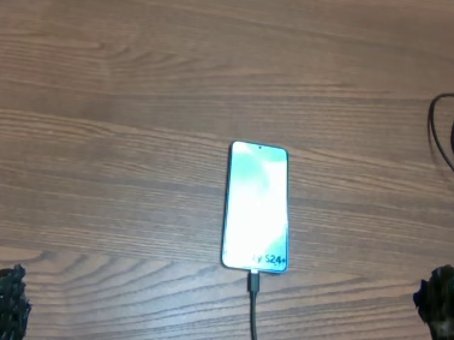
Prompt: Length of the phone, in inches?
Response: 6.2

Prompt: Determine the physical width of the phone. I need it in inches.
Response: 3.0

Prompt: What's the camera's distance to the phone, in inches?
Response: 17.5

